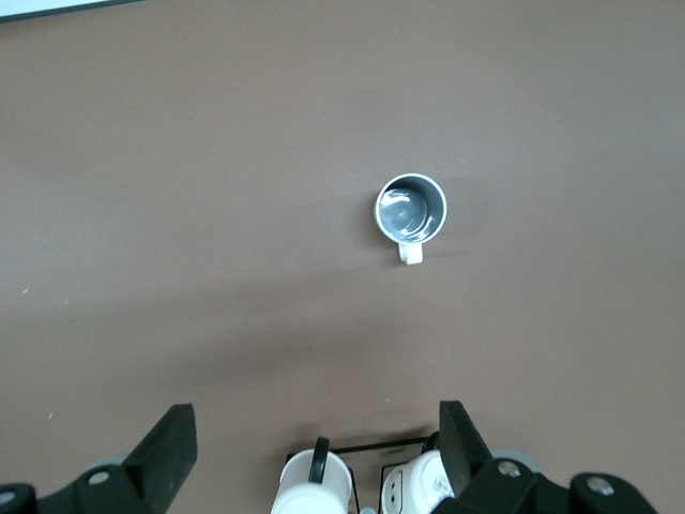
relative position of the cup seen at [410, 211] wrt fingertips in gripper coords
Use millimeters. -> right: 104, up: 77 and forward: 413
